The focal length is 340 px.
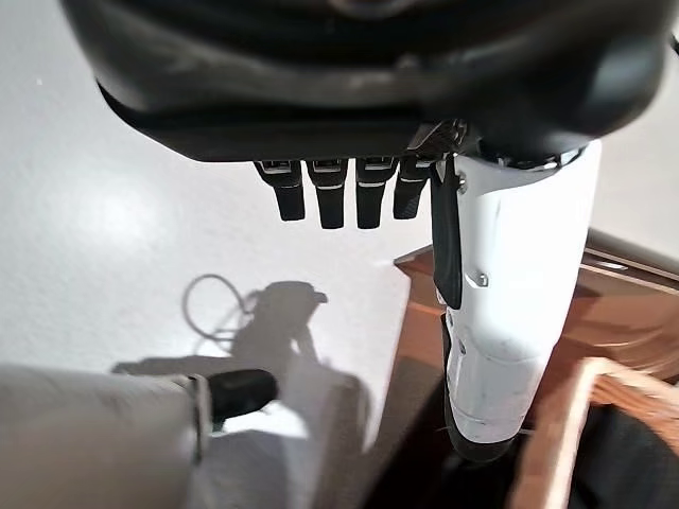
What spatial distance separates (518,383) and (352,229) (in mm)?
513

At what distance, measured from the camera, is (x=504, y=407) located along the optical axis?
0.081 m

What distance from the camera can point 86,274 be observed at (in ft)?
1.489

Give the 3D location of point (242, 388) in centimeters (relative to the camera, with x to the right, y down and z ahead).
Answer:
(-13.5, 17.8, 43.9)

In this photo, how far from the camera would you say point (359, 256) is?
0.570 m

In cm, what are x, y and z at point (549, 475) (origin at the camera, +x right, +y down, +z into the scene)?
(11.4, 12.9, 19.4)

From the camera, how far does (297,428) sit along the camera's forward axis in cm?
46.5

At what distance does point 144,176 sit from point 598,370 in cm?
58.6

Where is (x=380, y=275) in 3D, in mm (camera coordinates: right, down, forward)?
(53, 44, 571)

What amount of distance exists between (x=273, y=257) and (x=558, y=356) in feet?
1.363

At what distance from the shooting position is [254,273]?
51.7cm

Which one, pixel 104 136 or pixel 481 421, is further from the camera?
pixel 104 136

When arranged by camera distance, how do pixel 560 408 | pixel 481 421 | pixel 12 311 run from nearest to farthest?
pixel 481 421, pixel 560 408, pixel 12 311

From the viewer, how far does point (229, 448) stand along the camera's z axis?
43.8 cm

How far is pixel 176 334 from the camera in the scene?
0.462 meters

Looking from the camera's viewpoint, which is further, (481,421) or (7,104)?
(7,104)

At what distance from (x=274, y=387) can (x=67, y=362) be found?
0.252 meters

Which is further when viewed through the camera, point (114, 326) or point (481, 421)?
point (114, 326)

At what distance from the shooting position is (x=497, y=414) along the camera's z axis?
0.083 m

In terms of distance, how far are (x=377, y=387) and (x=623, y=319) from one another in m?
0.319

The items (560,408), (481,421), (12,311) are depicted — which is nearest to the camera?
(481,421)

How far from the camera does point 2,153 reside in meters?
0.475

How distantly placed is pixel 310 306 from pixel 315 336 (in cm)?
4.5
